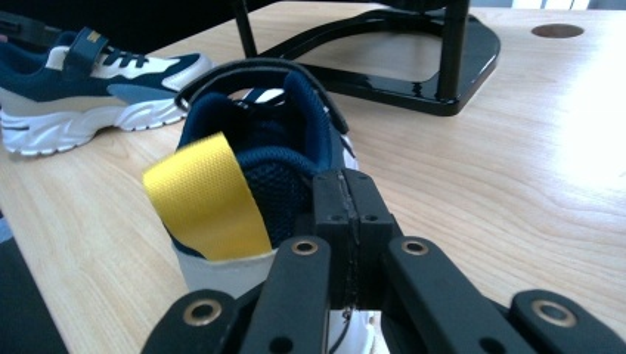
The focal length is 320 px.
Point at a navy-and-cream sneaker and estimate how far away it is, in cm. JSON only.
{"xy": [78, 89], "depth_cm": 30.2}
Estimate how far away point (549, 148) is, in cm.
22.2
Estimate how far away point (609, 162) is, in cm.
20.3
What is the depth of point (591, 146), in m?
0.22
